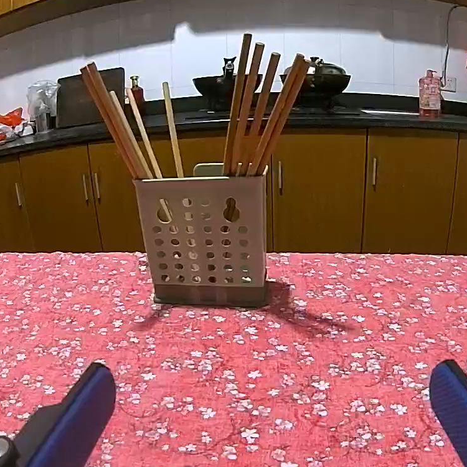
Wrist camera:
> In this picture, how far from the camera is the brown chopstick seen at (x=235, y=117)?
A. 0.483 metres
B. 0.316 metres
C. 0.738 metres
B.
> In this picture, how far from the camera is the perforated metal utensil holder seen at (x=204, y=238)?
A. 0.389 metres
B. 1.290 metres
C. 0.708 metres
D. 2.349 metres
A.
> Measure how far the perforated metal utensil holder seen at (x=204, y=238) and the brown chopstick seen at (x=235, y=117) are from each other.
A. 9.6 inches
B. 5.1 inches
B.
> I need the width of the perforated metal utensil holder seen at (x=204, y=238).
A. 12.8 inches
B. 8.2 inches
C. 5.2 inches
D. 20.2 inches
C.
